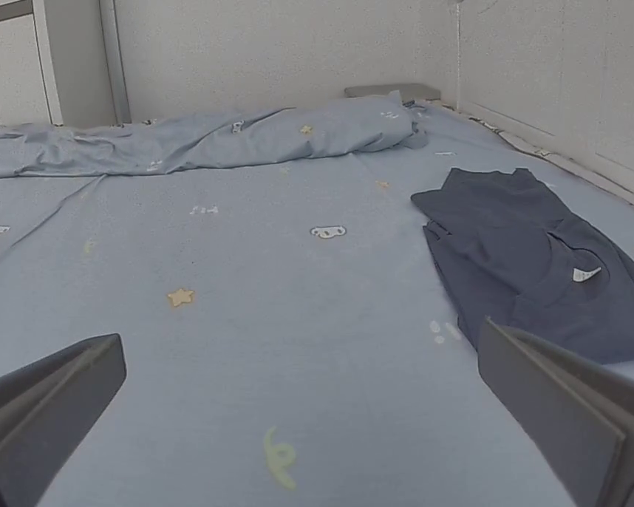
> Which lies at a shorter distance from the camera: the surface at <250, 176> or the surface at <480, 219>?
surface at <480, 219>
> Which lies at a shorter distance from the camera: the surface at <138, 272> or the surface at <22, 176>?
surface at <138, 272>
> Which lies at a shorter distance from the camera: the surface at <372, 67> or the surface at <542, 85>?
surface at <542, 85>
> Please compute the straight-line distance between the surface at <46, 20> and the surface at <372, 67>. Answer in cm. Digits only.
148.6
